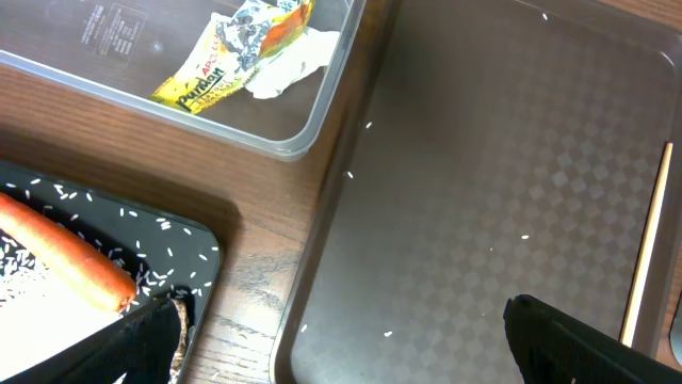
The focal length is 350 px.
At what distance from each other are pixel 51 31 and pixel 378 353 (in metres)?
0.380

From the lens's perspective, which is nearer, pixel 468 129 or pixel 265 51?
pixel 265 51

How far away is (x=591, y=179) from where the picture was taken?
0.303 metres

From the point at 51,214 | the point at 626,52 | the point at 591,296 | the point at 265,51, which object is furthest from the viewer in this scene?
the point at 626,52

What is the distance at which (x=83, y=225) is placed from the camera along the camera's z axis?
269 mm

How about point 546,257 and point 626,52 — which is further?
point 626,52

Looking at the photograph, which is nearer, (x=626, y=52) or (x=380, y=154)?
(x=380, y=154)

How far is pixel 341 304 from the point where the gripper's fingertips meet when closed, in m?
0.194

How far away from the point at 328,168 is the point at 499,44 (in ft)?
0.624

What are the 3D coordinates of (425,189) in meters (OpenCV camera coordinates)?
(0.069, -0.003, 0.293)

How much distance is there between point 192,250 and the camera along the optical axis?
272mm

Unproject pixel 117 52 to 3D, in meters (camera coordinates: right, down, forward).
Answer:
(-0.190, -0.118, 0.288)

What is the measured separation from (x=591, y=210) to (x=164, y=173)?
367 mm

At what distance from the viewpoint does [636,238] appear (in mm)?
300

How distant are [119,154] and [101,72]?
72 millimetres

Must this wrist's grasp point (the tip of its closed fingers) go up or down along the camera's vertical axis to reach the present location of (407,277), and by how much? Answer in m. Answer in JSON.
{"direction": "down", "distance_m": 0.037}

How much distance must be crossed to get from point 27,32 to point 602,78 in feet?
1.642

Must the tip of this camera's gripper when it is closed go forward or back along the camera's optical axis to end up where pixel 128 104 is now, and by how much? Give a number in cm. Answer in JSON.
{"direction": "forward", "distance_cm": 9.6}

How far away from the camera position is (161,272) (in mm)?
270

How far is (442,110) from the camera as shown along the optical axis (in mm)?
300

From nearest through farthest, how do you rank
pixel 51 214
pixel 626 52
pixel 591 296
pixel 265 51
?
pixel 265 51 → pixel 51 214 → pixel 591 296 → pixel 626 52

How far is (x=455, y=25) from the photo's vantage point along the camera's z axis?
1.010ft

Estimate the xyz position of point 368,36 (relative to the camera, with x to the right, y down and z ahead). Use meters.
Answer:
(0.021, -0.135, 0.300)

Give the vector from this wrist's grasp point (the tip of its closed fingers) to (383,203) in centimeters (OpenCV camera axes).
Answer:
(3.4, -2.5, 19.5)

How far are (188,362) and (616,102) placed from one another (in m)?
0.429

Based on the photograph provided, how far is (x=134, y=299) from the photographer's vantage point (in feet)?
0.874

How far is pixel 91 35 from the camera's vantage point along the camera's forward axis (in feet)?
0.946
